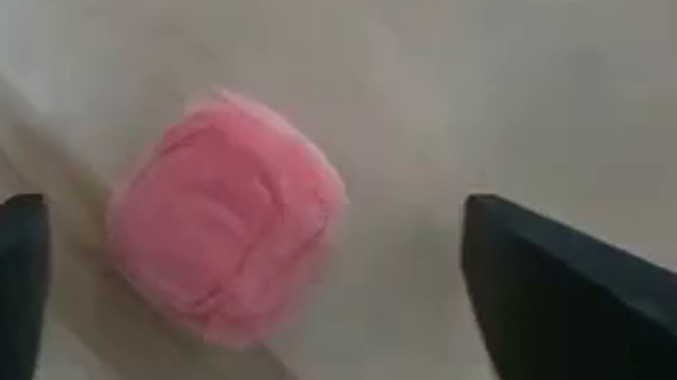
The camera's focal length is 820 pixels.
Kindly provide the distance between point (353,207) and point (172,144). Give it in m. Just about 0.04m.
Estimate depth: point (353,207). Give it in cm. Depth: 12cm.
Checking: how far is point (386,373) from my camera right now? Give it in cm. It's 12cm away.
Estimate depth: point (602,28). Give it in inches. About 5in from the camera.
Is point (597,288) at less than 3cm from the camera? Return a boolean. false
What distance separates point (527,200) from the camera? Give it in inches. The depth is 5in.
